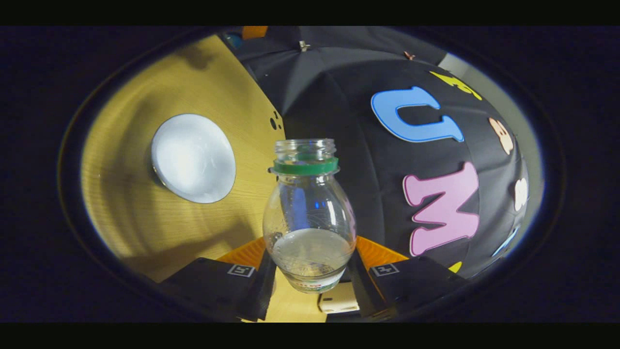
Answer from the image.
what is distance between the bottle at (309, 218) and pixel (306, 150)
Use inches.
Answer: 1.7 in
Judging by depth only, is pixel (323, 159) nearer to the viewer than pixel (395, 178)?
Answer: yes
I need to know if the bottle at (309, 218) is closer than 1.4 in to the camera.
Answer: no
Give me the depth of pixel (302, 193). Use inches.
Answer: 3.3 in
